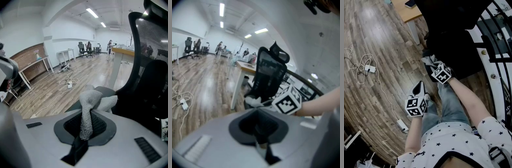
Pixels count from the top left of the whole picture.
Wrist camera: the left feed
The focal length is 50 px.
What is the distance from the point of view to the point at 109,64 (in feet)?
6.66

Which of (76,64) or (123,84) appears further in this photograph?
(76,64)

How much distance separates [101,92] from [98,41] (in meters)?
6.25

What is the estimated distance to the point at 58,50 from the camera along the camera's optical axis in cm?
234.0

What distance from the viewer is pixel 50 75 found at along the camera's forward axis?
1768 mm

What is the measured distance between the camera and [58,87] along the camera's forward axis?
1.17 m

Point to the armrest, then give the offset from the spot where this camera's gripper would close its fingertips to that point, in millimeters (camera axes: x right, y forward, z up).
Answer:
(107, 89), offset (79, 47, 35)

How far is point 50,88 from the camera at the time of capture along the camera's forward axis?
3.827 ft

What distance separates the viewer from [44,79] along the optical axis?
1.58 metres

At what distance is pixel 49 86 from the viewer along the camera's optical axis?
1248 mm

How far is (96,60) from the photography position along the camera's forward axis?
2627 mm

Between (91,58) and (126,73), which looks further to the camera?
(91,58)

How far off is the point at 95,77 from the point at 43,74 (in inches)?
96.19

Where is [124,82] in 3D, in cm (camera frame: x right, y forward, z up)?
(103.8, 103.3, 4.9)

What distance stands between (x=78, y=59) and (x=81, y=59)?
323mm

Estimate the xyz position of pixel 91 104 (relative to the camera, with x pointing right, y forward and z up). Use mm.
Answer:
(16, 100, -43)

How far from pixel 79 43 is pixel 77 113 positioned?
4.22 m

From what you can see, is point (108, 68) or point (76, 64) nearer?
point (108, 68)
